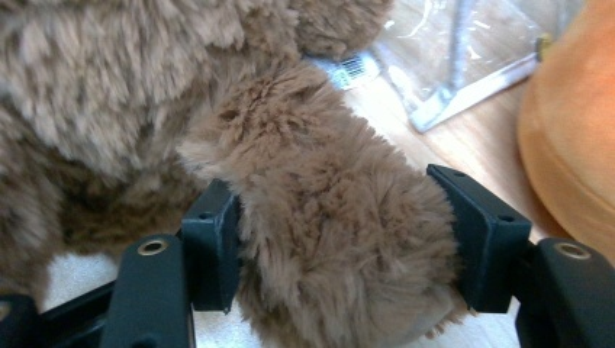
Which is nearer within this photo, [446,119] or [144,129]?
[144,129]

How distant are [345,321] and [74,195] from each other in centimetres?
8.6

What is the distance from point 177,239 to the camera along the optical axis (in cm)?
6.8

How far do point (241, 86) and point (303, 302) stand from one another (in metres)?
0.064

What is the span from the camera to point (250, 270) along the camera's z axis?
7.9 cm

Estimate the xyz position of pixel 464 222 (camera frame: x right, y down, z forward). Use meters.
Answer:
(0.040, 0.012, 0.079)

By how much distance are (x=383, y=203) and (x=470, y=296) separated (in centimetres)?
3.0

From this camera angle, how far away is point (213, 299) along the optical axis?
7.3 cm

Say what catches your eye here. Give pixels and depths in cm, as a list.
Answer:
- furry limb [327, 210]: 7.8 cm

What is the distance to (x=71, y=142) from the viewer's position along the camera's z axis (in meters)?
0.085

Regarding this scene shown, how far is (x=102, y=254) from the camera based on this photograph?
0.388ft

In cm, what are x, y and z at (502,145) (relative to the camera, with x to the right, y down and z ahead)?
(10.3, -1.5, 16.5)

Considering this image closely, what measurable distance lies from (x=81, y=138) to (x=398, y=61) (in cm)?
15.9

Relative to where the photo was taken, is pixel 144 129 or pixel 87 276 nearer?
pixel 144 129

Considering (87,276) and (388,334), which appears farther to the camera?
(87,276)

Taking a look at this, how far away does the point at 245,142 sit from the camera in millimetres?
88

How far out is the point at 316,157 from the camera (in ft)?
0.279

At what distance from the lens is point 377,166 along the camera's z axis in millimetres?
86
